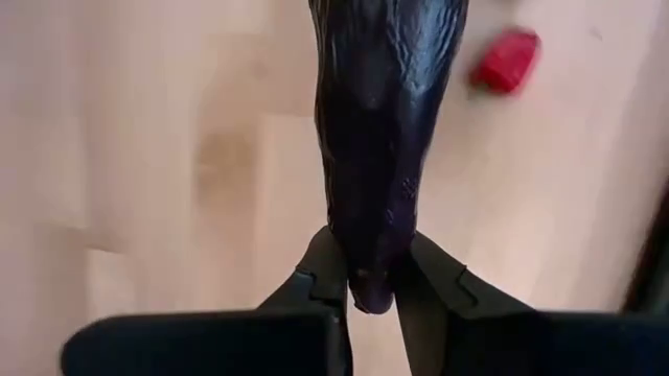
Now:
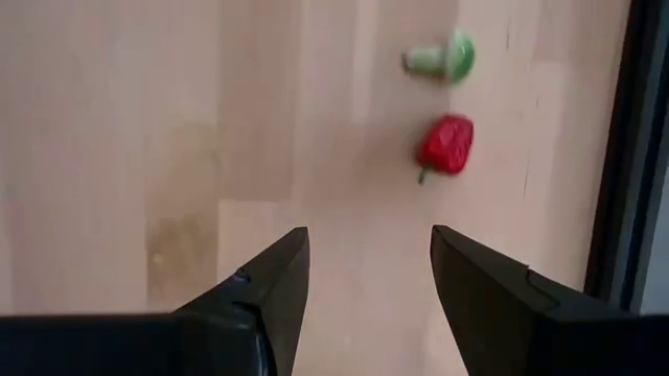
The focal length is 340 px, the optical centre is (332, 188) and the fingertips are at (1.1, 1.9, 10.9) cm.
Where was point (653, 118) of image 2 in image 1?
out of view
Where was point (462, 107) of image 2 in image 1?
[531, 18]
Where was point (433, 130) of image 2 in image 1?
[492, 45]
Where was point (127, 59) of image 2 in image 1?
out of view
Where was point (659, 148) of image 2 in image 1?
out of view
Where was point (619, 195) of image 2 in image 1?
out of view
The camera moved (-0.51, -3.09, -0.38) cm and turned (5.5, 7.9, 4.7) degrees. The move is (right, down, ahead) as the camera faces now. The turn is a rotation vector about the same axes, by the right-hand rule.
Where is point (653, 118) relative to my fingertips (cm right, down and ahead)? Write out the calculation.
Match in image 1: out of view, so can't triangulate
Depth ≈ 18.8 cm
Right of the camera ≈ 18.0 cm
Down from the camera ≈ -3.9 cm
Offset = (right, down, depth) − fingertips = (18.0, -3.9, 18.8) − (1.1, 1.9, 10.9) = (16.9, -5.8, 7.9) cm
Would closing now pinch that exact spot? no
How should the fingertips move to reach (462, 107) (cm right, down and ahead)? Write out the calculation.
Match in image 1: (531, 18)
Lens distortion: small
Without the rotation = (531, 18) rotated by (-5.5, -7.9, -4.7) degrees = (454, 54)
Parallax in y = 54 − 107 = -53 px
Pixels from centre = 54 − 188 = -134 px
Depth = (focal length × move down − pixels from centre × move ahead) ÷ parallax = (340 × (-3.09) − (-134) × (-0.38)) ÷ (-53) = (-1050.6 − 50.92) ÷ (-53) = -1101.52 ÷ (-53) = 20.8 cm
Right of the camera = (x − centre x) × depth ÷ focal length = (462 − 332) × 20.8 ÷ 340 = 8.0 cm
Down from the camera = (y − centre y) × depth ÷ focal length = (107 − 188) × 20.8 ÷ 340 = -5.0 cm
Offset = (right, down, depth) − fingertips = (8.0, -5.0, 20.8) − (1.1, 1.9, 10.9) = (6.9, -6.9, 9.9) cm
Would closing now pinch that exact spot? no
